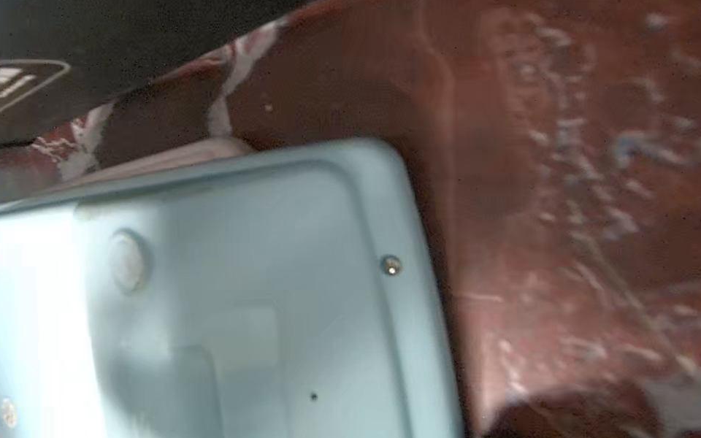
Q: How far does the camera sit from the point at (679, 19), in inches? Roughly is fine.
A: Around 3 in
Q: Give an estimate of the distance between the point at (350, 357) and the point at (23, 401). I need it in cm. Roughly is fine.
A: Around 10 cm
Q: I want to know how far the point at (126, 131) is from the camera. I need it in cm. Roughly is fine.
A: Around 16 cm
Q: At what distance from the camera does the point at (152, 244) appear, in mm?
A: Around 89 mm
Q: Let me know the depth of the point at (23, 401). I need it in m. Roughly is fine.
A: Around 0.13 m
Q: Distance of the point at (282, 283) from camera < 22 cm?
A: Yep
